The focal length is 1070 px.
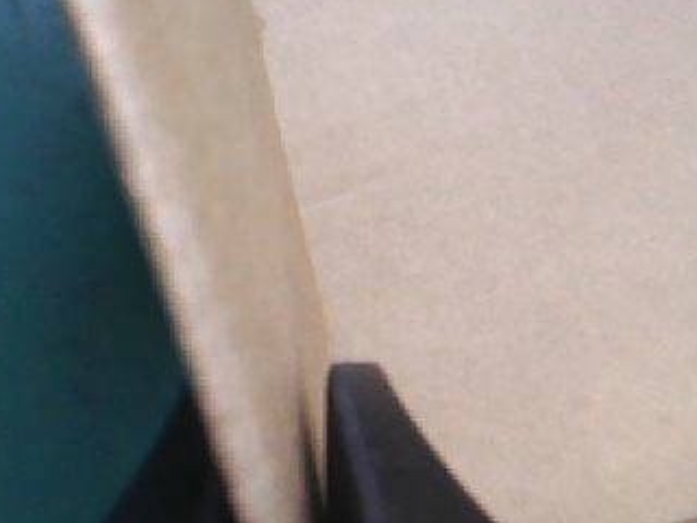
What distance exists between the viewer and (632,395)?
0.674 ft

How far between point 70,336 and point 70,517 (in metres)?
0.034

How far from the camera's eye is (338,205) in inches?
7.39

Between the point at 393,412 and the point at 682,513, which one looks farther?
the point at 682,513

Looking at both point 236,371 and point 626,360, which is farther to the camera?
point 626,360

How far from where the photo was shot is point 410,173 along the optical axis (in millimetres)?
189

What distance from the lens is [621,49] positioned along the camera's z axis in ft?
0.629

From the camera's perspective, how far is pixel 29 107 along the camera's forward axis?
0.184 metres

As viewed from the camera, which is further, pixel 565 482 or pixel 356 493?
pixel 565 482

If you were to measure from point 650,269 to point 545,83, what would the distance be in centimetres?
4.0

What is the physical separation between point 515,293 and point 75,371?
8.0 centimetres

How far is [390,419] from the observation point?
0.104 meters

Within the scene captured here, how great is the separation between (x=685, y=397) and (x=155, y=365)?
0.098m

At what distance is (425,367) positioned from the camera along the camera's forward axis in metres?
0.197

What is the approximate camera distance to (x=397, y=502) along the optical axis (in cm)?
8.9

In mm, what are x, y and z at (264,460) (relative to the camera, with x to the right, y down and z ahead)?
(-7, 17, 91)

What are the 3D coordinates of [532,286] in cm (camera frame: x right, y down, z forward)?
(3.3, 0.4, 19.7)

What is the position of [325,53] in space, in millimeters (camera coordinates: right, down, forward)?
(-4, -36, 181)

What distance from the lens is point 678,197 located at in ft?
0.655

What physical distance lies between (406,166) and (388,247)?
0.048 ft

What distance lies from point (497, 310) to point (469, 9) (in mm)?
54
